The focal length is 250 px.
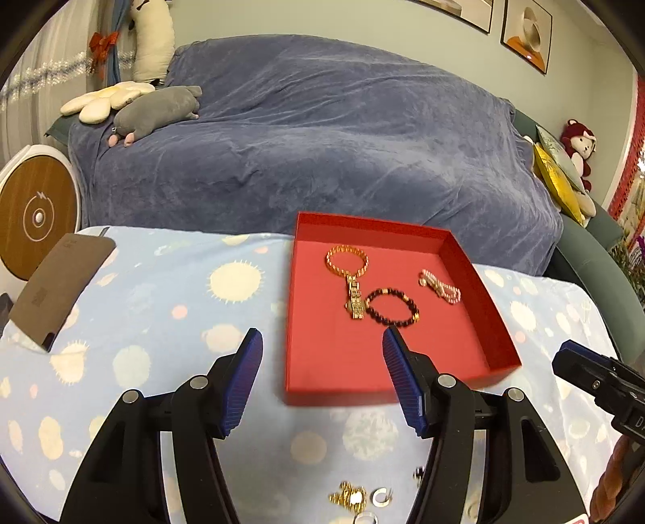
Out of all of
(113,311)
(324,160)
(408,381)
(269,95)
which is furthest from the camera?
(269,95)

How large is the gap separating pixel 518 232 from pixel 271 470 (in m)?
1.091

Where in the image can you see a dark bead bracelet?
(392,307)

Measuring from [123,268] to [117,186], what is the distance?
68.2cm

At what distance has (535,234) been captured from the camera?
30.95 inches

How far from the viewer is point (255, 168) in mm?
679

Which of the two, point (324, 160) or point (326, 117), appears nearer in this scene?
point (324, 160)

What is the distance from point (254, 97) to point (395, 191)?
769 mm

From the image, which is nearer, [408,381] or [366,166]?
[408,381]

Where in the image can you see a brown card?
(61, 282)

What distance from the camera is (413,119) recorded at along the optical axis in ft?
3.041

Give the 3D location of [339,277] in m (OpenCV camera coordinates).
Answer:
(0.019, 0.009, 0.318)

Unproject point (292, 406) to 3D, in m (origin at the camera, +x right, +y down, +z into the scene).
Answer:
(-0.027, 0.118, 0.193)

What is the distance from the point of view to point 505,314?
31.0 cm

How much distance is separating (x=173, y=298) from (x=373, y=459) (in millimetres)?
266

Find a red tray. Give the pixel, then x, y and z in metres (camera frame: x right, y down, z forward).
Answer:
(476, 278), at (0.201, 0.010, 0.287)

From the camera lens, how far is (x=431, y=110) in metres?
0.938

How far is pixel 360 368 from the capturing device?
23.1 centimetres

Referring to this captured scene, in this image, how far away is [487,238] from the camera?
786mm

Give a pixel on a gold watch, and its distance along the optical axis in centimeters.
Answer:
[354,300], 28.5 centimeters

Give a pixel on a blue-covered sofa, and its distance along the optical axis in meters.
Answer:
(323,133), 0.816 meters

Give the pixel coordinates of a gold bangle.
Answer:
[347, 260]

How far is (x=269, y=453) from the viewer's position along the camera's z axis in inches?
6.26
